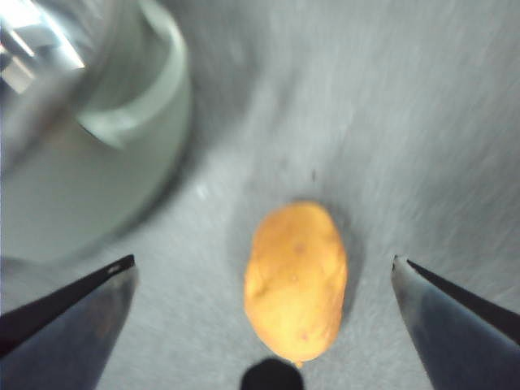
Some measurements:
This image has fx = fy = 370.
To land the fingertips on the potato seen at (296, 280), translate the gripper 0.7in right, 1.8in down and 2.2in forward.
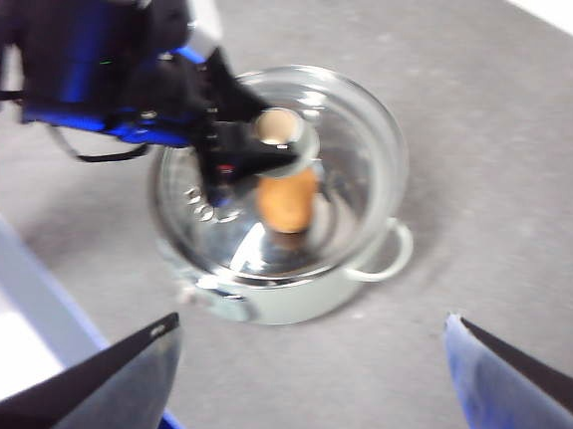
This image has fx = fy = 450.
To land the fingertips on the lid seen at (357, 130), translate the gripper 1.8in right, 0.3in up and 14.1in forward.
